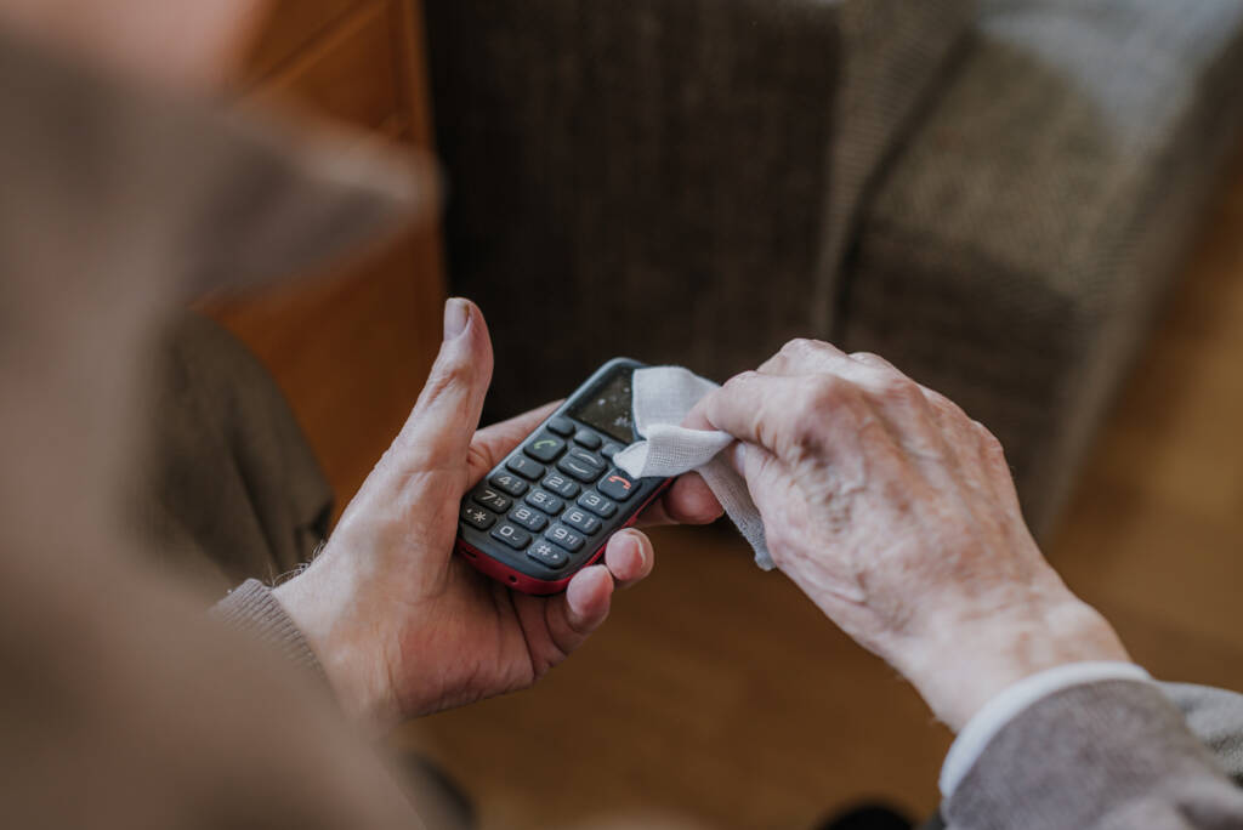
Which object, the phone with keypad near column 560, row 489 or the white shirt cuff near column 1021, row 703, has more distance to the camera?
The phone with keypad, by depth.
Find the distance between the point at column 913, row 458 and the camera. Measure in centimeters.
Approximately 65.3 cm.
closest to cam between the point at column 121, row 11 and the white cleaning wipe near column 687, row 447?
The point at column 121, row 11 is in front.
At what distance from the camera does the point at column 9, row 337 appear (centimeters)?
Looks like 40.3 cm.
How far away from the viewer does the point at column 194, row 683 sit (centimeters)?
Estimated at 40.2 cm.
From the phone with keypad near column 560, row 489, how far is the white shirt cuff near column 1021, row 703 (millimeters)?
About 214 mm.
